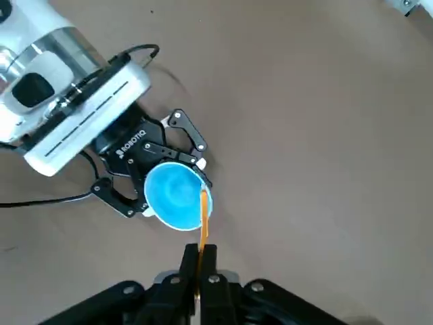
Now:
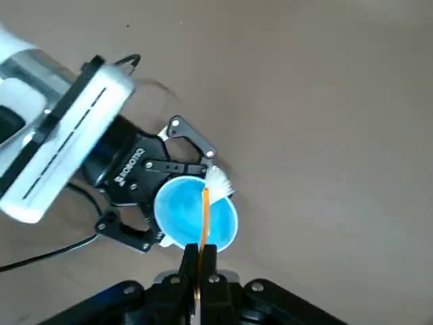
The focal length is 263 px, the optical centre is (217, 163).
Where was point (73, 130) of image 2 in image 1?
[94, 110]
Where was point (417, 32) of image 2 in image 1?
[405, 80]
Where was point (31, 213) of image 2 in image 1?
[48, 168]
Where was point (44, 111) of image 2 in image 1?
[71, 84]
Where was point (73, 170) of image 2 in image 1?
[87, 142]
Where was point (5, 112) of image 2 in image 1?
[39, 81]
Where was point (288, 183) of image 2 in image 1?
[263, 186]
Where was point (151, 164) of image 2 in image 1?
[149, 145]
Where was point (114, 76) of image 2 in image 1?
[136, 73]
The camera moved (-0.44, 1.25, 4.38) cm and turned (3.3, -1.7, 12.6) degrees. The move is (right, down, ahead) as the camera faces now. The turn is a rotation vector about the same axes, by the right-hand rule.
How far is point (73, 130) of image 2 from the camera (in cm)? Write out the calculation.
Same point in image 1: (94, 110)
Lens distortion: small
Corrected for the turn = (94, 110) rotated by (-3.3, 1.7, -12.6) degrees = (97, 153)
Parallax in x = 97 - 73 = 24 px
Pixels from centre = 97 - 217 = -120 px
Depth = (focal length × move right - pixels from centre × move ahead) / parallax = (263 × (-0.44) - (-120) × 4.38) / 24 = (-115.72 - (-525.6)) / 24 = 409.88 / 24 = 17.1 cm
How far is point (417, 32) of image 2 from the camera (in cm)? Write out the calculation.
Same point in image 1: (405, 80)
Lens distortion: small
Corrected for the turn = (405, 80) rotated by (-3.3, 1.7, -12.6) degrees = (392, 55)
Parallax in x = 392 - 417 = -25 px
Pixels from centre = 392 - 217 = 175 px
Depth = (focal length × move right - pixels from centre × move ahead) / parallax = (263 × (-0.44) - 175 × 4.38) / (-25) = (-115.72 - 766.5) / (-25) = -882.22 / (-25) = 35.3 cm
